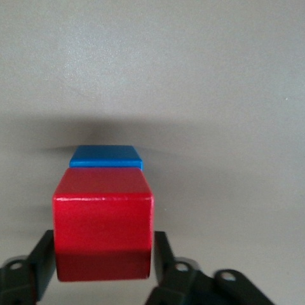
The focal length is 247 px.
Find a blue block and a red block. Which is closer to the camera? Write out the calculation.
Blue block: pixel (106, 157), depth ~ 17.2 cm
Red block: pixel (103, 222), depth ~ 12.2 cm
Compare the depths: 12.2 < 17.2
Answer: red block
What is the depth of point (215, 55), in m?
0.200
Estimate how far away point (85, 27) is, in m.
0.188
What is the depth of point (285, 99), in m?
0.212
